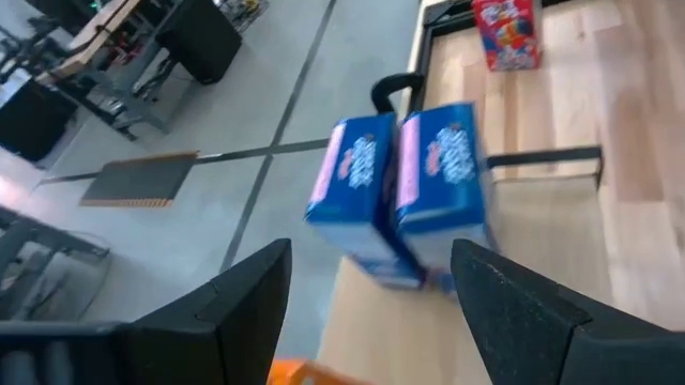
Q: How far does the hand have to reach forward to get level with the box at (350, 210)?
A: around 70mm
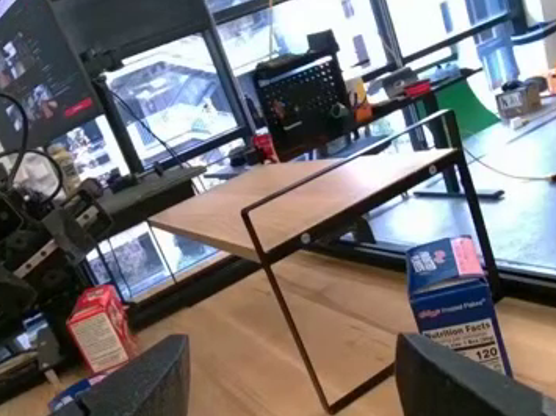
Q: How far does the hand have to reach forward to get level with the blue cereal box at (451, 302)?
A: around 152mm
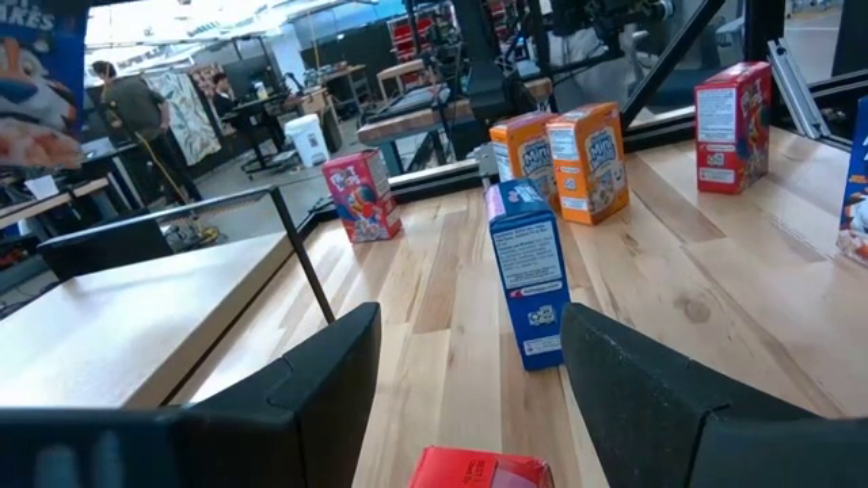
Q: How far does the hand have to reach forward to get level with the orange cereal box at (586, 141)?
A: around 385mm
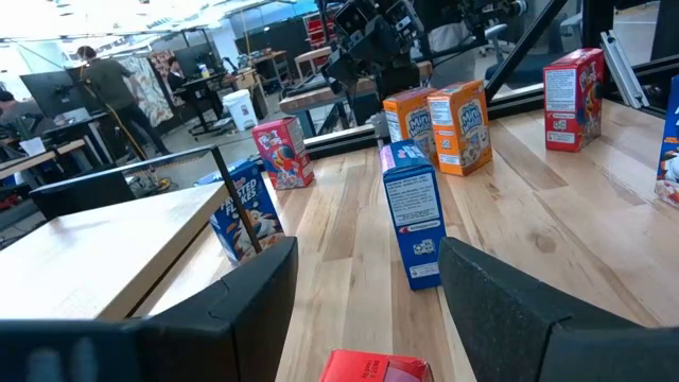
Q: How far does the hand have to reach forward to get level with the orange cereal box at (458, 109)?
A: around 385mm
